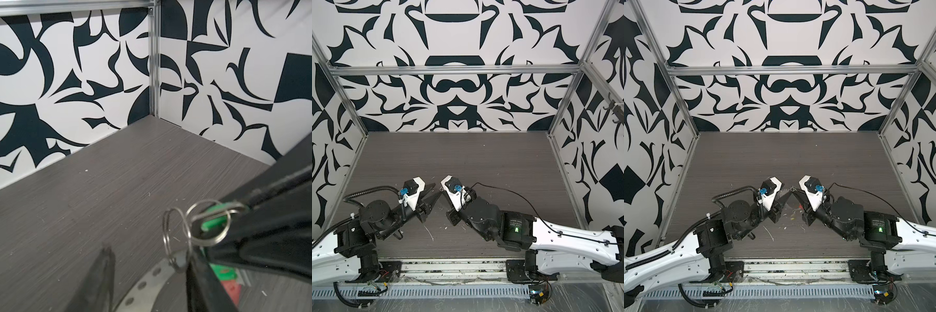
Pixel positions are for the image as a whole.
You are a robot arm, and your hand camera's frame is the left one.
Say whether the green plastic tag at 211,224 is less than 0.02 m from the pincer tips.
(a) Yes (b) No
b
